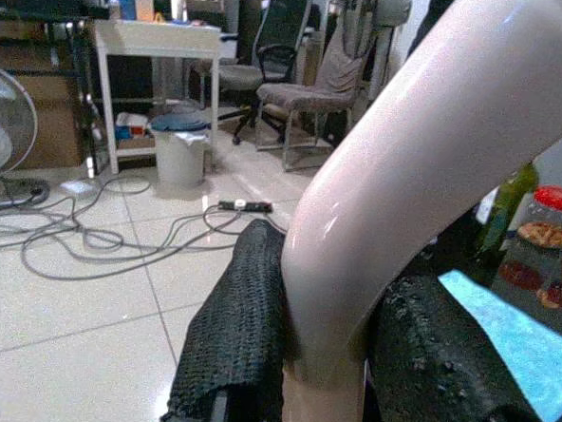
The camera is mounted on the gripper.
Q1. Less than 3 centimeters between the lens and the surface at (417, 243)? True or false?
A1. False.

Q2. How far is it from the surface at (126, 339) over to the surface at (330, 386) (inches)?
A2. 39.4

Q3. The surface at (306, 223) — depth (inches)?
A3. 2.7

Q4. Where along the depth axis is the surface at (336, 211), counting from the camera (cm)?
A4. 6.4

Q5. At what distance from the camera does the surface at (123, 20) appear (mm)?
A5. 1494

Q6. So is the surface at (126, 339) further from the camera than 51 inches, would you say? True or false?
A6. False.

